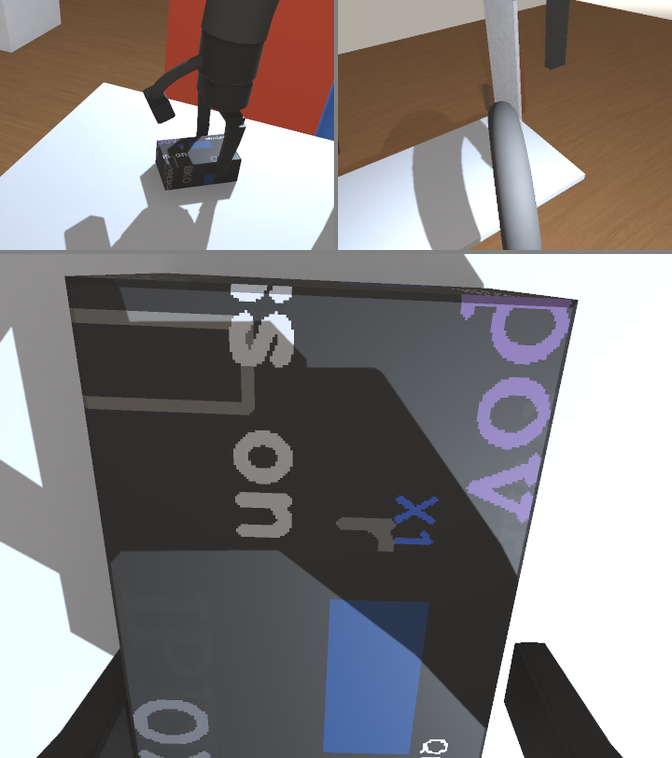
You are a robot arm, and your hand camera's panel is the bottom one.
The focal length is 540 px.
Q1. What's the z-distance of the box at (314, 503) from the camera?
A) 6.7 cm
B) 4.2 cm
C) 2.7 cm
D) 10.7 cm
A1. A) 6.7 cm

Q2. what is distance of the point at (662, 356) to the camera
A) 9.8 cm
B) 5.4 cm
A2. A) 9.8 cm

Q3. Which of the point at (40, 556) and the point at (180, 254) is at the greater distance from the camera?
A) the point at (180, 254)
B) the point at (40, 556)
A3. B) the point at (40, 556)

